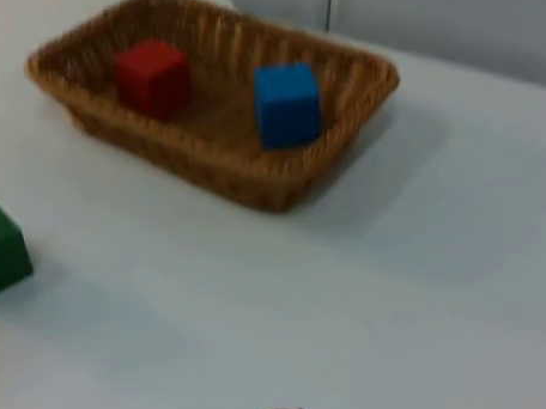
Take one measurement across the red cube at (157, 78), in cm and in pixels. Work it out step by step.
Physical span ~ 6.7 cm
Edges: (115, 81), (189, 76)
Span in pixels = sqrt((189 - 115)**2 + (81 - 76)**2) = 74 px
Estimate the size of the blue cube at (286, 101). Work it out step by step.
Physical span ~ 6.8 cm
Edges: (283, 66), (291, 145)
Span in pixels = sqrt((291 - 283)**2 + (145 - 66)**2) = 79 px
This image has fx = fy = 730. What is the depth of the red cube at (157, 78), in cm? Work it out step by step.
Depth = focal length * physical span / span in pixels = 730 * 6.7 / 74 = 66.1 cm
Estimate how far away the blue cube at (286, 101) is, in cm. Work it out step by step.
Depth = focal length * physical span / span in pixels = 730 * 6.8 / 79 = 62.8 cm
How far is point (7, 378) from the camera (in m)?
0.490
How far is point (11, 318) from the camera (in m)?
0.526
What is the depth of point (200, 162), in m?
0.580
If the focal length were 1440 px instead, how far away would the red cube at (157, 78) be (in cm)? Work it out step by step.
Depth = focal length * physical span / span in pixels = 1440 * 6.7 / 74 = 130.4 cm
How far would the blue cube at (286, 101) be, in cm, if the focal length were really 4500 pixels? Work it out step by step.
Depth = focal length * physical span / span in pixels = 4500 * 6.8 / 79 = 387.3 cm
